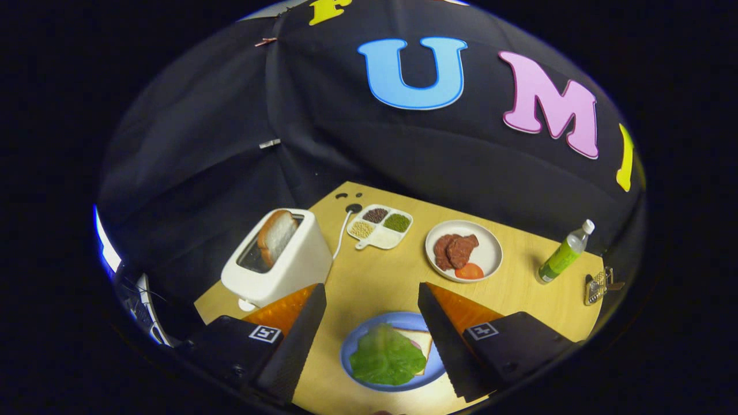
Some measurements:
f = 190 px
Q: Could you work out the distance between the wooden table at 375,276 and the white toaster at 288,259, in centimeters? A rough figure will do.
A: 21
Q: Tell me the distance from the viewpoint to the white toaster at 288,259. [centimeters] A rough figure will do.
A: 26
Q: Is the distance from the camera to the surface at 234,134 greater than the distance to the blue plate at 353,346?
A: yes
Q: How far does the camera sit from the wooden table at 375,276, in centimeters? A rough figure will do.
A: 41
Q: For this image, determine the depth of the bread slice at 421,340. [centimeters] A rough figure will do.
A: 25
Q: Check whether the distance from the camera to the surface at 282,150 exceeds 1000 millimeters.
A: no
